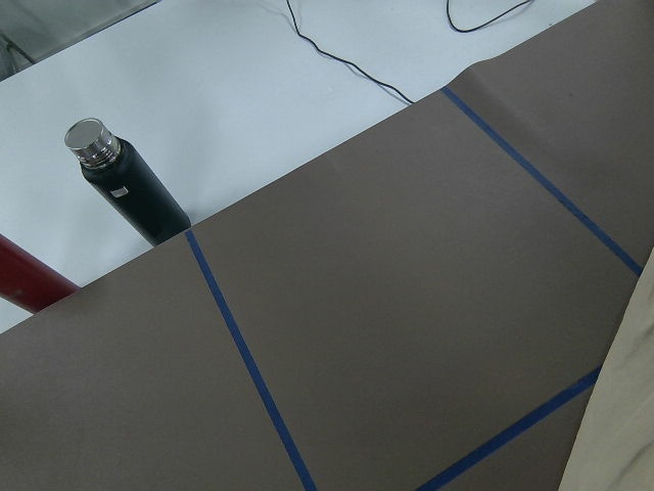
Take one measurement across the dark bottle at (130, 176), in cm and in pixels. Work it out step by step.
True size ≈ 6.6 cm
Opposite edges: (107, 200), (144, 162)
Size in the image = sqrt((144 - 107)^2 + (200 - 162)^2) = 53 px
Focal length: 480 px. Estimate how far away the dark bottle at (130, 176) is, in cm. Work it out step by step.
Depth = focal length * true size / size in the image = 480 * 6.6 / 53 = 59.8 cm
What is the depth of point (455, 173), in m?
0.593
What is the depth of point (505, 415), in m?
0.454
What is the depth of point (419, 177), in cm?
59.9
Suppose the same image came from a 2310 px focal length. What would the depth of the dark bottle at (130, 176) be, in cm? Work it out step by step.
Depth = focal length * true size / size in the image = 2310 * 6.6 / 53 = 287.7 cm
